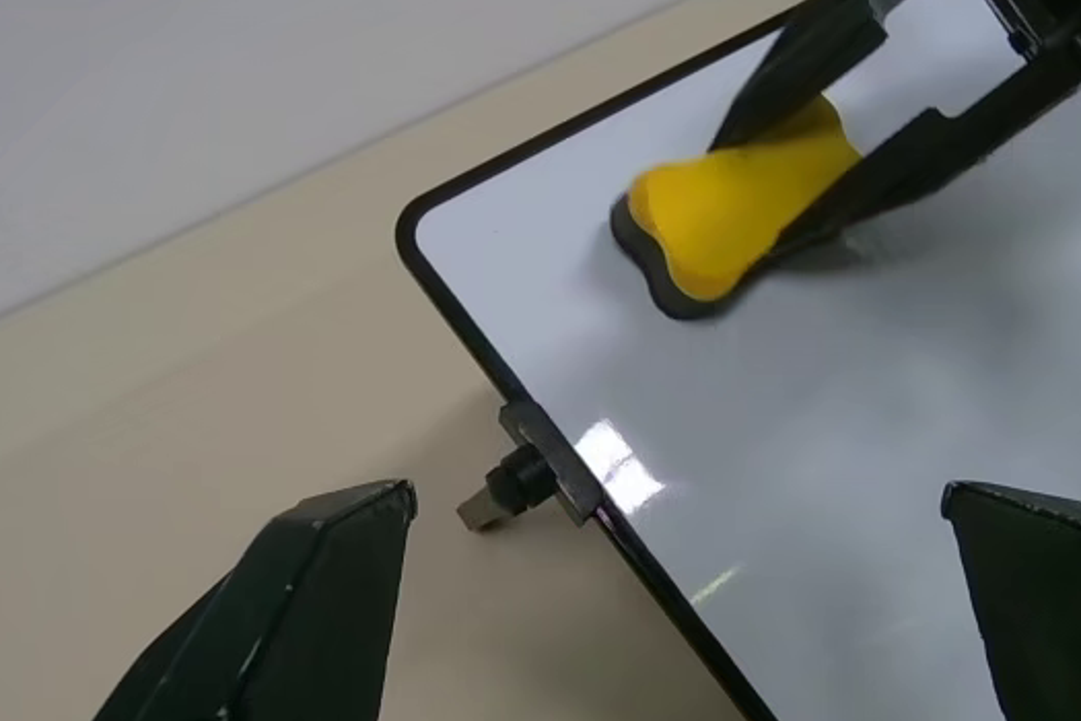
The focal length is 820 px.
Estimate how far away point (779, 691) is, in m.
0.18
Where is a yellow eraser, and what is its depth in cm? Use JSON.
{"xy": [701, 219], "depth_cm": 19.4}
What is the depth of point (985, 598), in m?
0.10
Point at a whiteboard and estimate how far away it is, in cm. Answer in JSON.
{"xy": [736, 433], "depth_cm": 19.6}
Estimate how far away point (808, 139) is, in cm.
20.5
